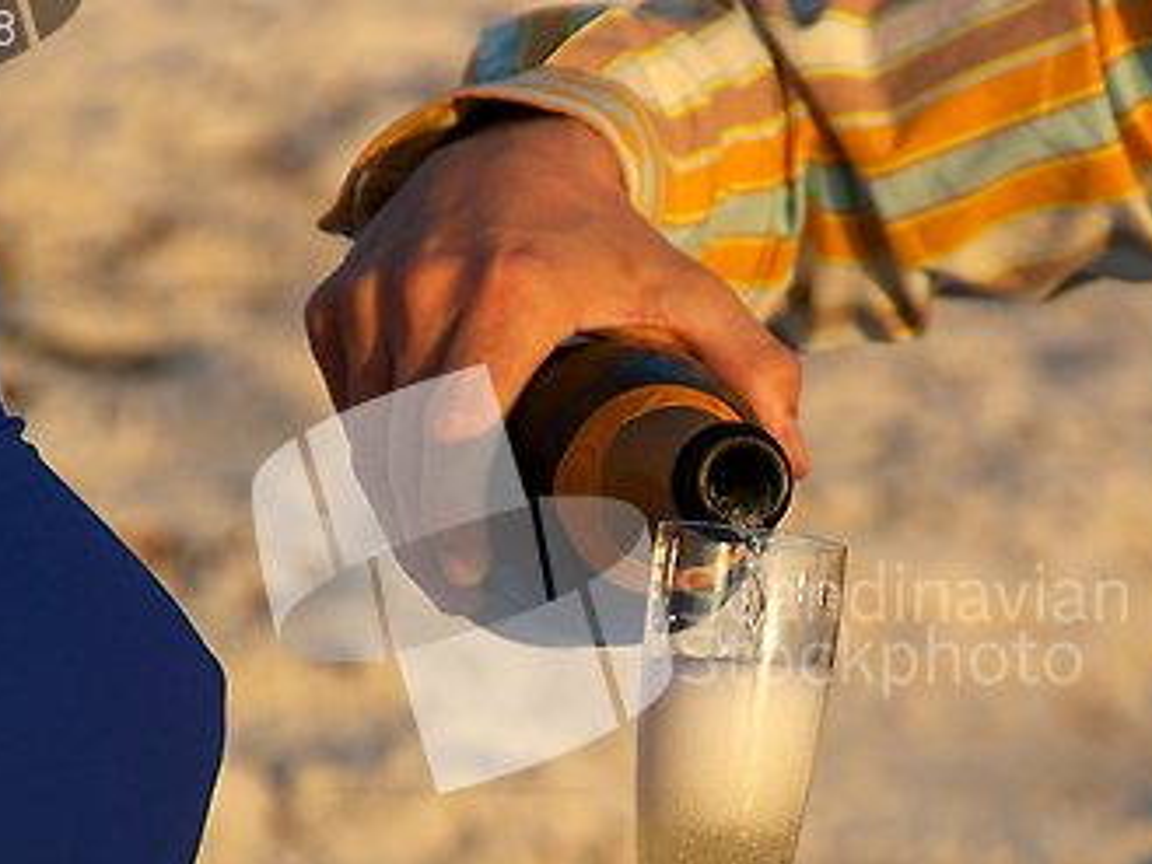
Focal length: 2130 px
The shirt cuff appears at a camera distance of 22.5 inches.
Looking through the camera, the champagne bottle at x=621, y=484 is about 20.9 inches away.
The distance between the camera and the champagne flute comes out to 22.5 inches.
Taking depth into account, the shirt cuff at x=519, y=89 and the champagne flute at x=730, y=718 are 7.0 inches apart.
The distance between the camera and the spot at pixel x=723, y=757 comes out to 22.5 inches.
